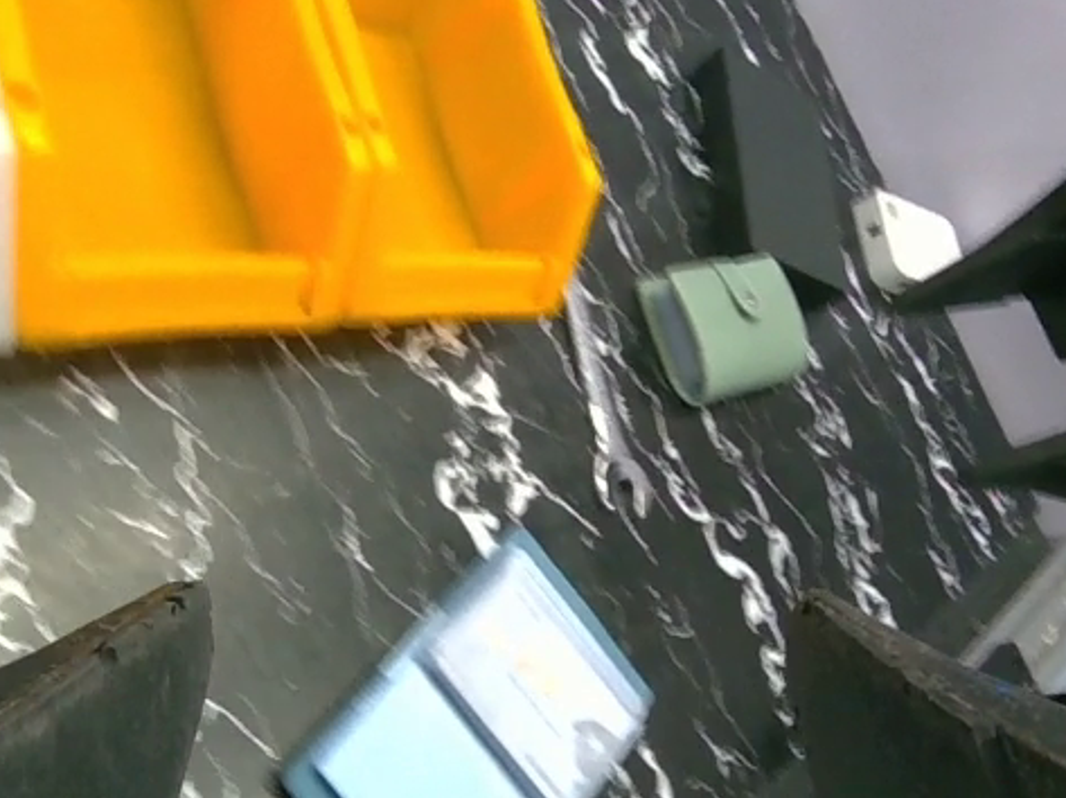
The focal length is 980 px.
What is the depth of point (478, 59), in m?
0.463
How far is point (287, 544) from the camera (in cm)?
37.7
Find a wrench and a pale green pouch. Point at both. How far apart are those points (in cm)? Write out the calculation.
Wrench: at (629, 490), depth: about 50.0 cm
Pale green pouch: at (722, 307), depth: about 54.2 cm
Gap in the image plane: about 11.6 cm
Depth gap = 54.2 - 50.0 = 4.2 cm
Total distance = sqrt(gap in the image plane^2 + depth gap^2) = sqrt(11.6^2 + 4.2^2) = 12.3 cm
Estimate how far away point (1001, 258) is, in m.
0.423
